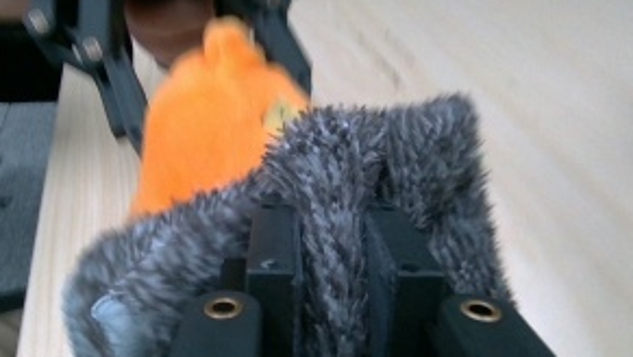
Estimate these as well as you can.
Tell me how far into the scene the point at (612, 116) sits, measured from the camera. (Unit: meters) About 0.346 meters.
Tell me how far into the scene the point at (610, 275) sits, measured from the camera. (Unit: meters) About 0.246 meters.
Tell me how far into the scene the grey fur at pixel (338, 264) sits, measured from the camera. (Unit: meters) About 0.085 meters.
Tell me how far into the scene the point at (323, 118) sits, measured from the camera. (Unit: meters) About 0.099 meters.
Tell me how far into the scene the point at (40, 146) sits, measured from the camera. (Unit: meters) About 1.371 meters.
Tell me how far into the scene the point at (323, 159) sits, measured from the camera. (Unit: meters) About 0.093 meters.
